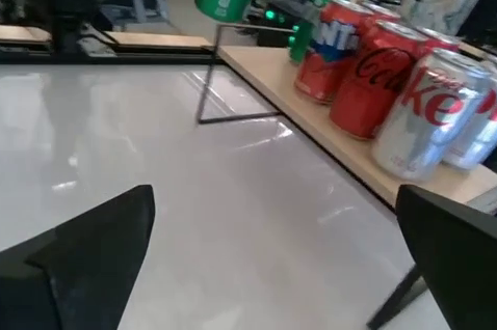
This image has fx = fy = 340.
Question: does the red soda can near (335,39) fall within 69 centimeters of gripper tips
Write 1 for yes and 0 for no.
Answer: 1

